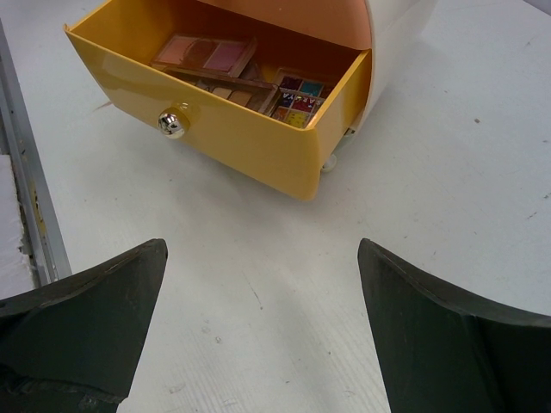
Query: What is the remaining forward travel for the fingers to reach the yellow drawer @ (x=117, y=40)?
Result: 21.8 centimeters.
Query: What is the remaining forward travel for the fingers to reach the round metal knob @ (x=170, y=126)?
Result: 12.1 centimeters.
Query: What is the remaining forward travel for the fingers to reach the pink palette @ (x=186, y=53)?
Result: 22.9 centimeters.
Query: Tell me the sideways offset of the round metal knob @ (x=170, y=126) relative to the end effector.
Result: 7.1 centimeters to the left.
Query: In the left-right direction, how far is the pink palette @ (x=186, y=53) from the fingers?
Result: 7.8 centimeters to the left.
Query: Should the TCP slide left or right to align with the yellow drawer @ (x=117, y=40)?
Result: Left.
